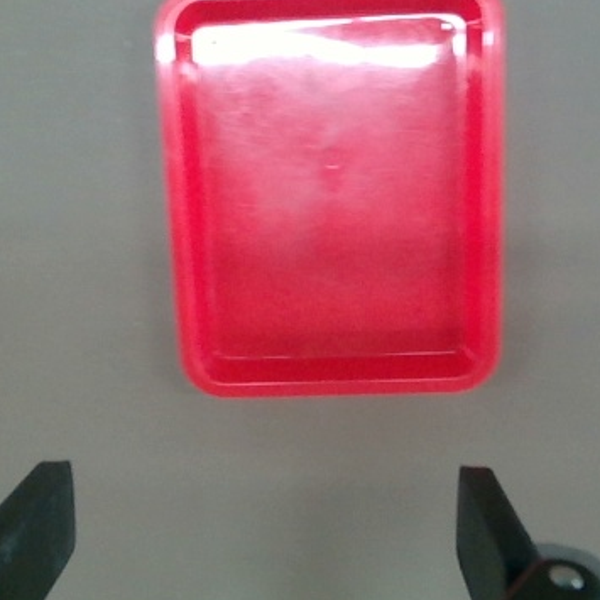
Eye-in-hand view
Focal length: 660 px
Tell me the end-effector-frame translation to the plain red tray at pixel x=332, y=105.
Right: 1.1 inches, up: 5.0 inches, forward: 15.3 inches.
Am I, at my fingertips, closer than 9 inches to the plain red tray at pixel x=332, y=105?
No.
